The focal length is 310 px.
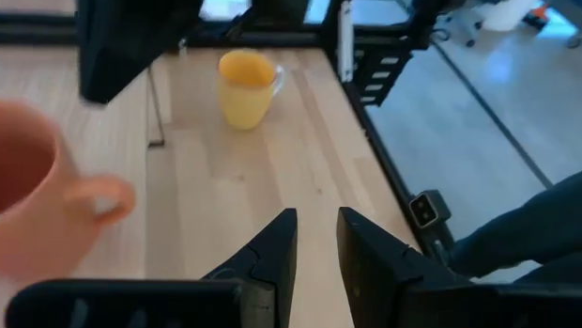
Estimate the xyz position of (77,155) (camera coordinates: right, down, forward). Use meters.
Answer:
(-0.195, -0.008, 0.275)

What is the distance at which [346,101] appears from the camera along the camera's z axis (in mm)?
620

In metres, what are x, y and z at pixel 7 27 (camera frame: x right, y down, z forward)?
(-0.483, -0.232, 0.518)

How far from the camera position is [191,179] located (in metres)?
0.45

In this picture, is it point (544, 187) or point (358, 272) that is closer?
point (358, 272)

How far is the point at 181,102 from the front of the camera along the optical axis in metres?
0.53

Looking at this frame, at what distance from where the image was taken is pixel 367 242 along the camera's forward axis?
0.08 meters

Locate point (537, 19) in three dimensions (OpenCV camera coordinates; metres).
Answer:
(2.586, -1.517, 3.186)

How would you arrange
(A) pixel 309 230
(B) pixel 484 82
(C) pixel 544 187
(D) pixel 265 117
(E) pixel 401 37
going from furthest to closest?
(B) pixel 484 82, (C) pixel 544 187, (E) pixel 401 37, (D) pixel 265 117, (A) pixel 309 230

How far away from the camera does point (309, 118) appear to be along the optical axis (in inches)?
22.35

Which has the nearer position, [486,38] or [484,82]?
[484,82]

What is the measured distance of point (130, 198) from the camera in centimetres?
19.1

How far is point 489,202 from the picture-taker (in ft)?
5.36

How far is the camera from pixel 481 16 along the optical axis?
2858mm

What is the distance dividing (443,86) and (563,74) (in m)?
1.45

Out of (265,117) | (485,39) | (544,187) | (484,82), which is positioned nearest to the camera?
(265,117)

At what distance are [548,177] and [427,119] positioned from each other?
807 mm

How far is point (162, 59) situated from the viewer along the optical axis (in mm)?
587

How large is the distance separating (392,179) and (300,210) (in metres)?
0.18

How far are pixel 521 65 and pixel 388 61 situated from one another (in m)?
2.67

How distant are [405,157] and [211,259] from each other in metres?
1.53

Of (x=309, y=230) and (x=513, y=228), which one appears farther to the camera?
(x=513, y=228)

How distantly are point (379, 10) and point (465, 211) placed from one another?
2.05 meters
